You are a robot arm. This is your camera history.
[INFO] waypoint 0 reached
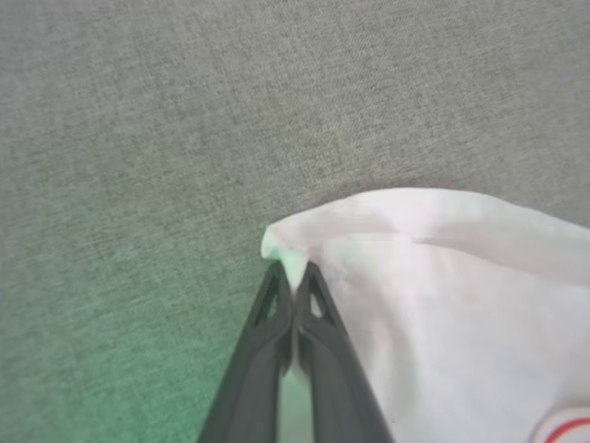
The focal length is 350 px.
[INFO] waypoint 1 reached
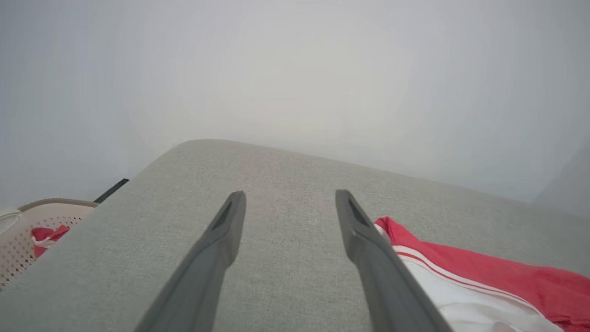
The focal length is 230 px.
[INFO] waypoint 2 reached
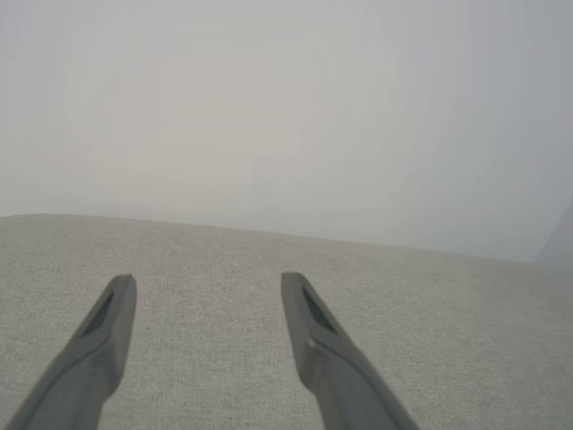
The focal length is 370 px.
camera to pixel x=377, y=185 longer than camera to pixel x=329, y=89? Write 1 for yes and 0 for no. 1
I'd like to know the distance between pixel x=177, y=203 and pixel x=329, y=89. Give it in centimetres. 31.0cm or so.
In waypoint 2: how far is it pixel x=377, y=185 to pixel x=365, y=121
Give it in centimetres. It's about 12.3cm.
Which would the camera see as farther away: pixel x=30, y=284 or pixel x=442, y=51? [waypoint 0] Pixel x=442, y=51 lies farther out.
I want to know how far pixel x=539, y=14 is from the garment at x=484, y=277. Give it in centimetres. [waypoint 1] Close to 54.1cm.
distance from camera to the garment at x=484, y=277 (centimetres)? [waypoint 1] About 24.3cm.
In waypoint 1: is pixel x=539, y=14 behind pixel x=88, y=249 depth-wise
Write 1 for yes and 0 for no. 1
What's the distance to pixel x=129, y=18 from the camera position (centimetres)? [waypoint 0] About 12.2cm from the camera.
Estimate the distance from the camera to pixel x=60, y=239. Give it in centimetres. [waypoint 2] The depth is 37.9cm.
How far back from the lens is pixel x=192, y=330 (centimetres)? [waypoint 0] About 11.0cm from the camera.
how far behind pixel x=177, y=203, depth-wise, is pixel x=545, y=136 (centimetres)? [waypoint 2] Approximately 10.1cm.
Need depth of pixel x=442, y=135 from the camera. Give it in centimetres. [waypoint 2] Close to 68.1cm.
